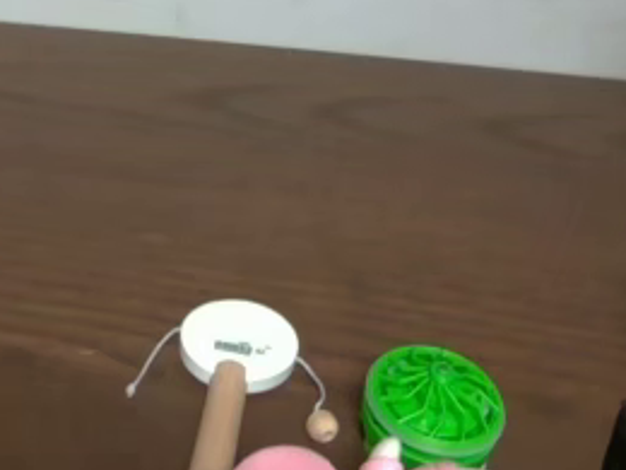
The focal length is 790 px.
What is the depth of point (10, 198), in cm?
42.2
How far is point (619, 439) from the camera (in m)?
0.089
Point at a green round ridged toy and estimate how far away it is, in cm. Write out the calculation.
Location: (429, 401)
Opposite edges: (362, 407), (504, 407)
Size in the image = 504 - 362 = 142 px
Actual size ~ 5.4 cm
Distance = focal length * actual size / size in the image = 790 * 5.4 / 142 = 30.0 cm
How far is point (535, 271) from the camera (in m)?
0.399
